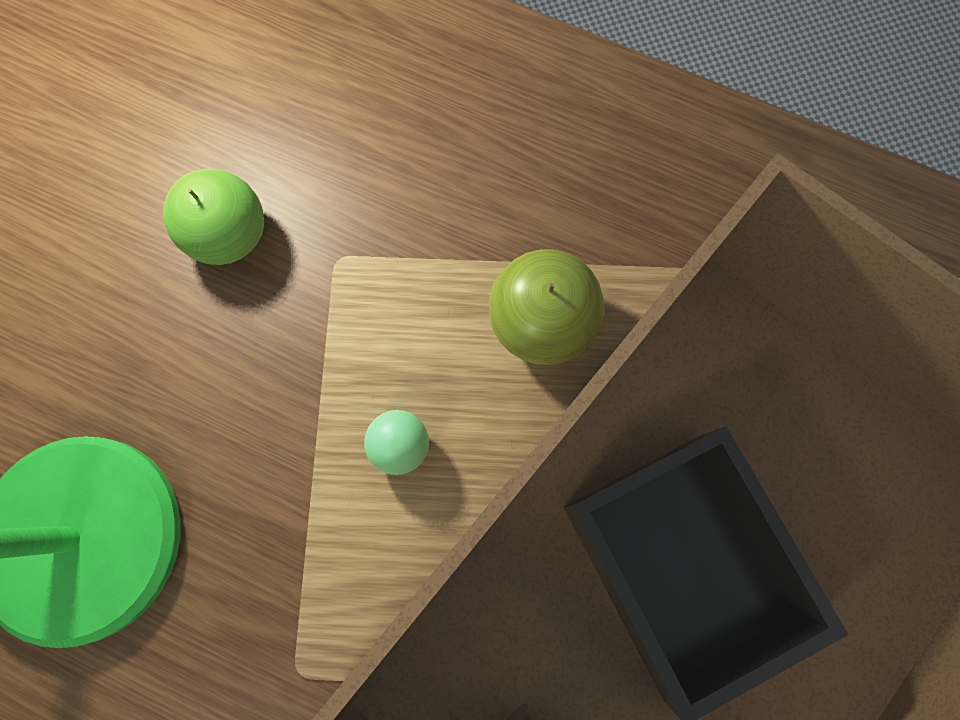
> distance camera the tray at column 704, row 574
The tray at column 704, row 574 sits about 40.9 cm away.
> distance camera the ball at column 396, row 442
The ball at column 396, row 442 sits about 39.6 cm away.
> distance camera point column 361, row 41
Point column 361, row 41 sits about 50.4 cm away.
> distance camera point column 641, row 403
Point column 641, row 403 sits about 43.6 cm away.
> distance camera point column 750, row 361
Point column 750, row 361 sits about 44.1 cm away.
